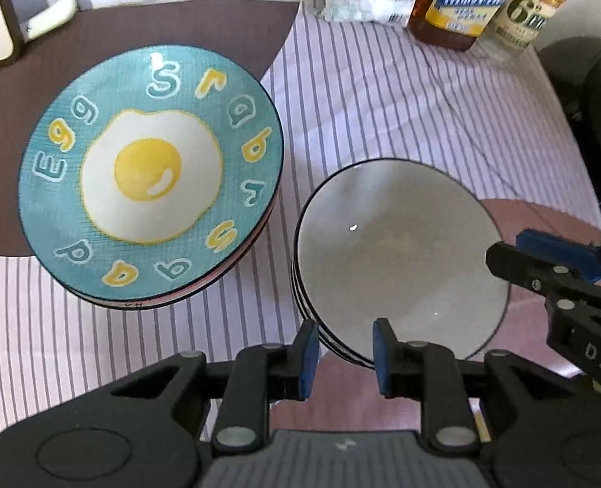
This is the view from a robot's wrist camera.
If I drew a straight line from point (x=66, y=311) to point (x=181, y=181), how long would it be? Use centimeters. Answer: 12.8 cm
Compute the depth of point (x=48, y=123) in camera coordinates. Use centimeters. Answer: 22.6 cm
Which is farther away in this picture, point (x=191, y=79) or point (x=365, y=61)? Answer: point (x=365, y=61)
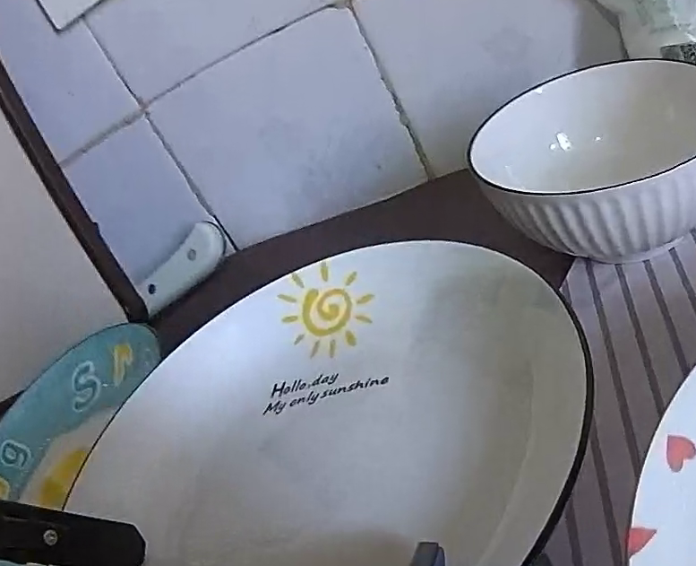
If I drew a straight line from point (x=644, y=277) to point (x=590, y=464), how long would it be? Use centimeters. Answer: 9.3 cm
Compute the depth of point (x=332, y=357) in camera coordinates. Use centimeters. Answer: 23.1 cm
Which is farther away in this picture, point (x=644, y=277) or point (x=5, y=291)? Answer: point (x=5, y=291)
